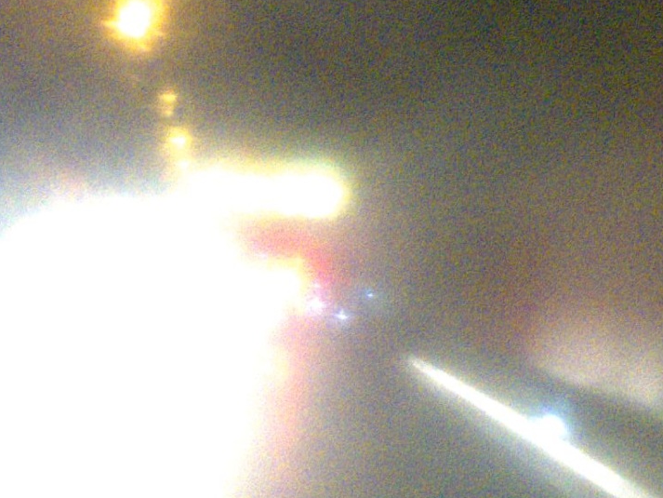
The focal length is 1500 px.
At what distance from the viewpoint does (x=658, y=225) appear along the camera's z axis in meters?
14.7

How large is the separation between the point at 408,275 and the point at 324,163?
23.0 ft

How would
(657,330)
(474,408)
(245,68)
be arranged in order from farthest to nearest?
(245,68), (474,408), (657,330)

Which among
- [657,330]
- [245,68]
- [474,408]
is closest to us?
[657,330]

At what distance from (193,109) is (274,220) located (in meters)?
6.75

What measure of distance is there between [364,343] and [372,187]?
7.56m

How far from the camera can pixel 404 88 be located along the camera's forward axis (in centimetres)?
7661

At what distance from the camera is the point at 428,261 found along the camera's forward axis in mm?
77000

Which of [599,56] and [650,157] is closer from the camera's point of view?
[650,157]

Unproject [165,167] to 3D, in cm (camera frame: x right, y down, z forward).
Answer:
(-843, -396, 7642)

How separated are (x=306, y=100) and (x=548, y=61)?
58697mm

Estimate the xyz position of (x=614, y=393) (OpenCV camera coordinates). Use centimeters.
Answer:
(286, 139, 1517)

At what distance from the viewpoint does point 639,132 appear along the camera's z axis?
50.4 feet

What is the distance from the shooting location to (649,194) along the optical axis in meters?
14.6

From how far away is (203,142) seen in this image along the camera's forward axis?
251ft

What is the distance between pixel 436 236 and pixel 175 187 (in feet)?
44.6

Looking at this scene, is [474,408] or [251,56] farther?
[251,56]

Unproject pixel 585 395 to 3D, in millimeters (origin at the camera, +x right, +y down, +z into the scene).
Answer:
(2670, 1457, 15786)

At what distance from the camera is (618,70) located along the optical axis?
1560cm

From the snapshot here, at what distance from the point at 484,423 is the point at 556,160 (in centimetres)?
602

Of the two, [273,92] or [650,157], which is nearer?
[650,157]

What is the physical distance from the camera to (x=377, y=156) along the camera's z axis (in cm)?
7699

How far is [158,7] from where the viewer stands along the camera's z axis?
73.9 feet
